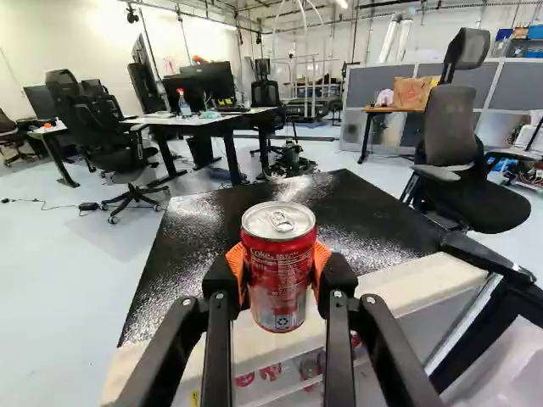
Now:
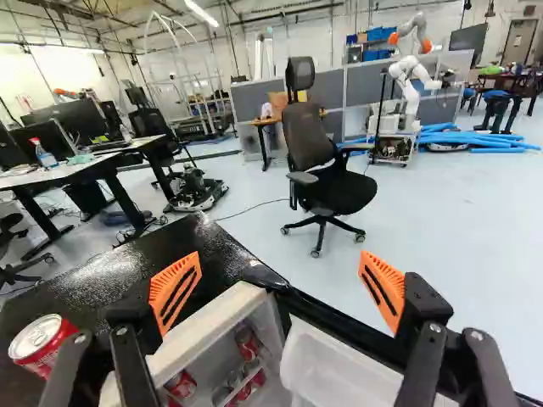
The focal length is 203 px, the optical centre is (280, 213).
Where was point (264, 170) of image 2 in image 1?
[359, 162]
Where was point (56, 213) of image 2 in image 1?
[176, 158]
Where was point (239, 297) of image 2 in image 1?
[449, 270]
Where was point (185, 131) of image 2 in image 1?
[287, 111]
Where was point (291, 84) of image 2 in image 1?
[452, 61]
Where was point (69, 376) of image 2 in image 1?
on the gripper
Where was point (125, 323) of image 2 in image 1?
on the gripper
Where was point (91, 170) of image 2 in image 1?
[217, 125]
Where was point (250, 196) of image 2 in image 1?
hidden
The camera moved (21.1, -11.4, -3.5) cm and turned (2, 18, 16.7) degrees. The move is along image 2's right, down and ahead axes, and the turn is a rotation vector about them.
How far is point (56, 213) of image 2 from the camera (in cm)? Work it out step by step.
Match in image 1: (176, 158)
Lens distortion: too large to triangulate
Depth by eye ≈ 270.5 cm
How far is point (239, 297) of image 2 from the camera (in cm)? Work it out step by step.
Match in image 1: (449, 270)
Lens distortion: small
Corrected for the turn = (449, 270) rotated by (-2, -18, -16.7) degrees = (370, 233)
Disparity in x = 370 - 239 = 131 px
Pixels from centre = 370 - 280 = 90 px
Depth = (focal length · move right - pixels from centre · move ahead) / disparity = (203 · 21.1 - 90 · (-3.5)) / 131 = (4283.3 - (-315)) / 131 = 4598.3 / 131 = 35.1 cm
